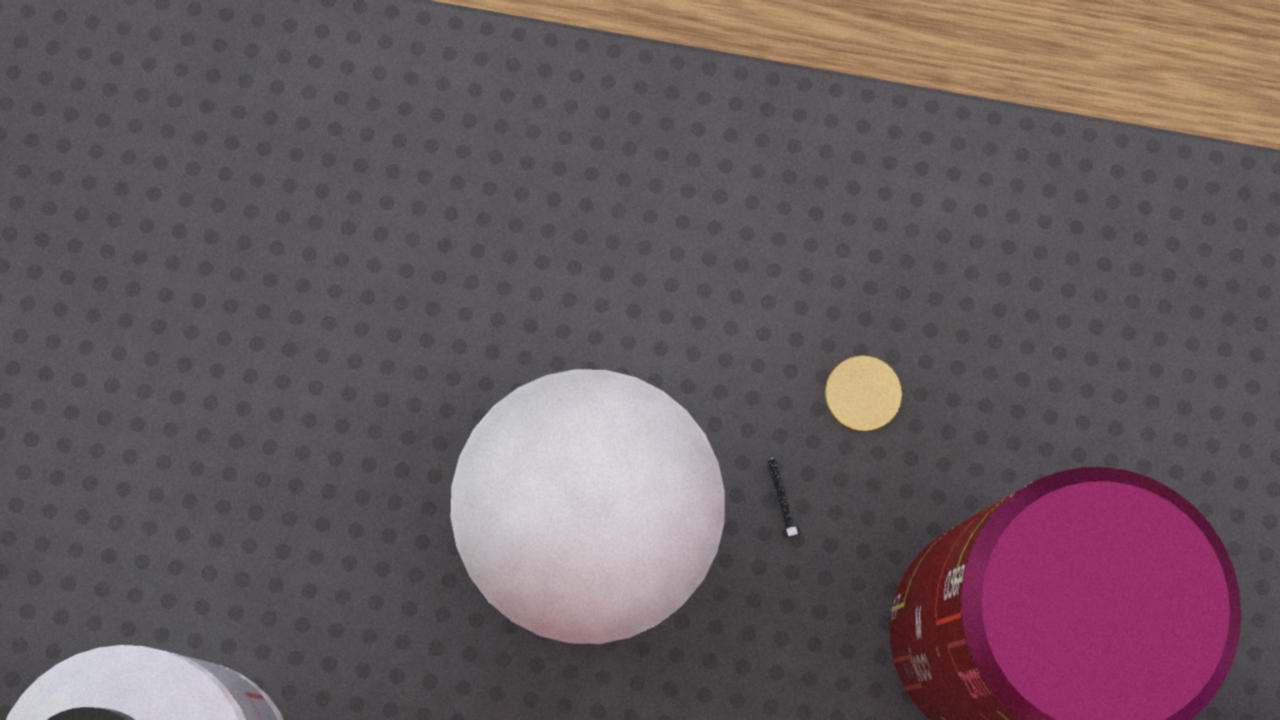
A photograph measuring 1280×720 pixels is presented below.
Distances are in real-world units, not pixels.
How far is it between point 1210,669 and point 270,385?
278 millimetres

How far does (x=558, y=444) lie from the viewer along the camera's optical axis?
0.558 metres

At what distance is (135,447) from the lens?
0.625 m

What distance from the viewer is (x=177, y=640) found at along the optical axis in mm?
616

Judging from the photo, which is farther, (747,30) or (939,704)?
(747,30)

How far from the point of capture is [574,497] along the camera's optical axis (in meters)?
0.552

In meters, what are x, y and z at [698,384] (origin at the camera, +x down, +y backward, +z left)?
(0.007, -0.634, -0.017)

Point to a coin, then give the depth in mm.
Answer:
(863,393), 633 mm

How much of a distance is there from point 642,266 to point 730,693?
0.127m

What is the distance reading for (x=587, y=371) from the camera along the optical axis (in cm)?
58.3

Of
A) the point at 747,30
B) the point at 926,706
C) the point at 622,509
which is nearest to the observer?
the point at 622,509

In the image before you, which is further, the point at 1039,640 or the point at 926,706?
the point at 926,706

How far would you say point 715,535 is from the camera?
1.892 ft

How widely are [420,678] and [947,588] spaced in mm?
166

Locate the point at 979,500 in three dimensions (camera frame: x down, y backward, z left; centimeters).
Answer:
(4.1, -63.1, -9.9)

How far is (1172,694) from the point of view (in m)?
0.501

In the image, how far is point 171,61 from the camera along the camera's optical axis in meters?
0.646

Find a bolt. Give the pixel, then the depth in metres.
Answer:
(782,501), 0.625 metres

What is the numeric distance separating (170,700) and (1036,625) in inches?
7.99
